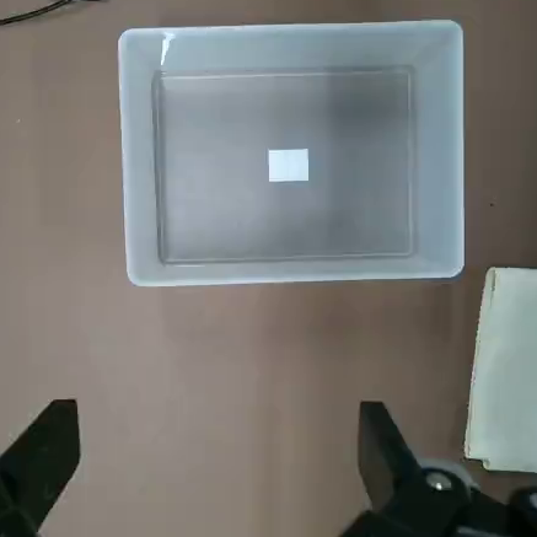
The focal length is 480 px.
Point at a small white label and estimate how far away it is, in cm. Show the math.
Pixel: (289, 166)
Edges: (268, 165), (307, 165)
Apparent span = 307 - 268 = 39 px
Real span ≈ 4.5 cm
Distance = focal length · real span / apparent span = 480 · 4.5 / 39 = 55.4 cm
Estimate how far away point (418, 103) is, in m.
0.539
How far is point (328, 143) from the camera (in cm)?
55.0
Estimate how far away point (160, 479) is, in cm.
57.1
